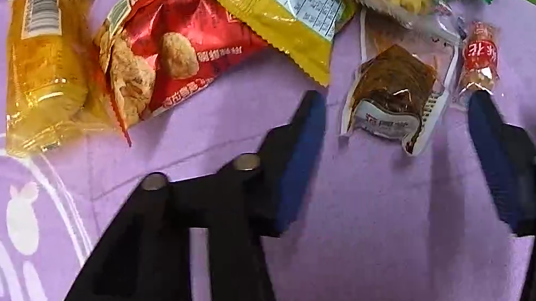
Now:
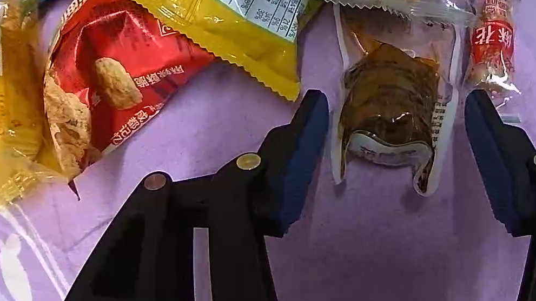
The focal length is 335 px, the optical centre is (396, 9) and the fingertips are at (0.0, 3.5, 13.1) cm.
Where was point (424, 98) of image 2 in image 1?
[420, 87]
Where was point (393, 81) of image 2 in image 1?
[399, 68]
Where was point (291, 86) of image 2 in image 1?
[324, 75]
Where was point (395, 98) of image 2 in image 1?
[398, 81]
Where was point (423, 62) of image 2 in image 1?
[425, 66]
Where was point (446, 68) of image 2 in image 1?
[443, 74]
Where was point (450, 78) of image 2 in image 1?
[445, 82]
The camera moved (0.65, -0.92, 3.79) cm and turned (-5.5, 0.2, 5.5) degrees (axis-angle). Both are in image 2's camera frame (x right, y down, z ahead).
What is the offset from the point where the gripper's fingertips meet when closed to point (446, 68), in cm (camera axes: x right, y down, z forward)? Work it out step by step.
In image 1: (443, 74)
Lens distortion: small
Corrected for the turn = (443, 74) rotated by (5.5, -0.2, -5.5) degrees = (446, 37)
Shift in y = 37 - 68 = -31 px
Pixels from centre = 37 - 9 = 28 px
Depth = (focal length * move down - pixels from centre * move ahead) / shift = (335 * (-0.92) - 28 * 3.79) / (-31) = (-308.2 - 106.12) / (-31) = -414.32 / (-31) = 13.4 cm
Right of the camera = (x - centre x) * depth / focal length = (446 - 396) * 13.4 / 335 = 2.0 cm
Down from the camera = (y - centre y) * depth / focal length = (68 - 9) * 13.4 / 335 = 2.4 cm
From the fingertips = (right, down, depth) - fingertips = (2.0, 2.4, 13.4) - (0.0, 3.5, 13.1) = (2.0, -1.1, 0.3) cm
If I closed now, would that point be between the fingertips? maybe
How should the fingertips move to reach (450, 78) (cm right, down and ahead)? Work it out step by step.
In image 1: (445, 82)
Lens distortion: small
Corrected for the turn = (445, 82) rotated by (5.5, -0.2, -5.5) degrees = (448, 44)
Shift in y = 44 - 78 = -34 px
Pixels from centre = 44 - 9 = 35 px
Depth = (focal length * move down - pixels from centre * move ahead) / shift = (335 * (-0.92) - 35 * 3.79) / (-34) = (-308.2 - 132.65) / (-34) = -440.85 / (-34) = 13.0 cm
Right of the camera ≈ 2.2 cm
Down from the camera ≈ 2.8 cm
From the fingertips = (right, down, depth) - fingertips = (2.2, 2.8, 13.0) - (0.0, 3.5, 13.1) = (2.2, -0.7, -0.1) cm
If I closed now, would that point be between the fingertips? maybe
